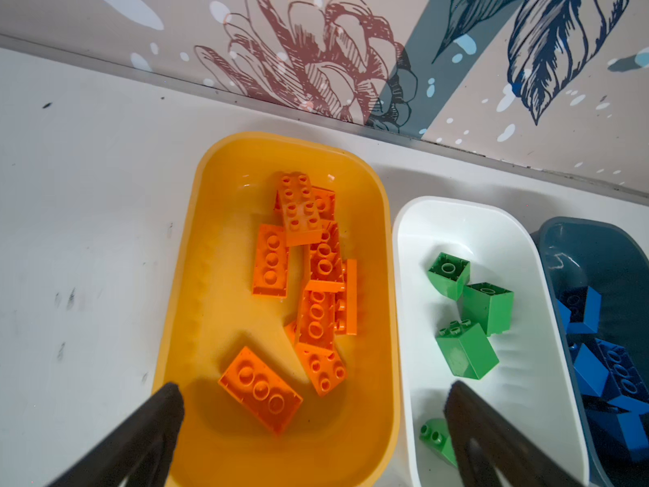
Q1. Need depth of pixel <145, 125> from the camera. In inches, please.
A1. About 10.6 in.

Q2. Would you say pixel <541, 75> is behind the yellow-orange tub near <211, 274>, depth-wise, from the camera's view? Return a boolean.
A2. True

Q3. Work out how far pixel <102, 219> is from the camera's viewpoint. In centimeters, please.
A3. About 23.4 cm.

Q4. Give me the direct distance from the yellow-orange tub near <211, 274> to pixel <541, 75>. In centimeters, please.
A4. About 41.6 cm.

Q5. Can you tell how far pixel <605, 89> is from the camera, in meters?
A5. About 0.339 m.

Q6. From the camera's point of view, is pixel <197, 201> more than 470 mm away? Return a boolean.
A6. False

